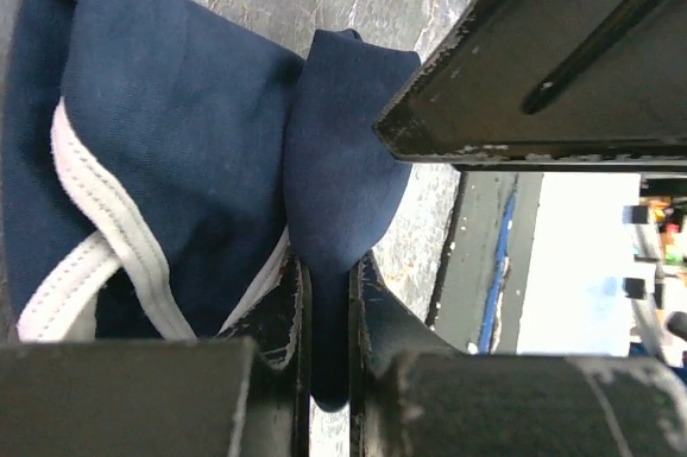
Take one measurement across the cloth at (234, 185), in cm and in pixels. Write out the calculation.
True size ≈ 9.0 cm
Opposite edges: (4, 134), (389, 220)
Size in the image = sqrt((389 - 4)^2 + (220 - 134)^2) = 394 px
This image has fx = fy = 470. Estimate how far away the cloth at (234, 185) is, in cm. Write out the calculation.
Distance = focal length * true size / size in the image = 470 * 9.0 / 394 = 10.7 cm
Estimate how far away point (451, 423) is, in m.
0.031
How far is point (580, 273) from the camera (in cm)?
44.8
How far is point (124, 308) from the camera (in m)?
0.106
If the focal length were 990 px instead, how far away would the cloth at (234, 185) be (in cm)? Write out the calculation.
Distance = focal length * true size / size in the image = 990 * 9.0 / 394 = 22.6 cm
